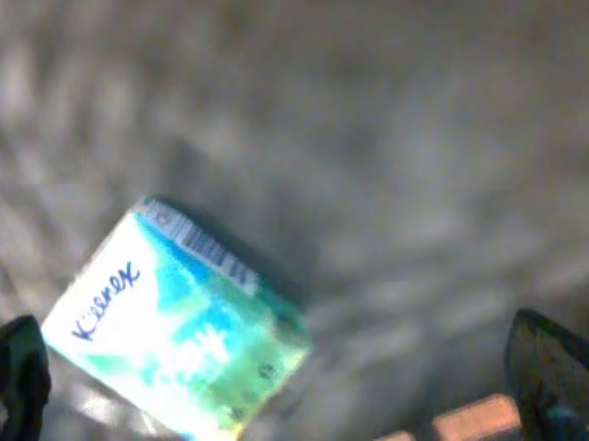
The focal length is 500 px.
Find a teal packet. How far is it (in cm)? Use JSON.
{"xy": [172, 323], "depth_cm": 15.2}
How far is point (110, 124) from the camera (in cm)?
16.9
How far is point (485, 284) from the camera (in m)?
0.179
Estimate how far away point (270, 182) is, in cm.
17.3
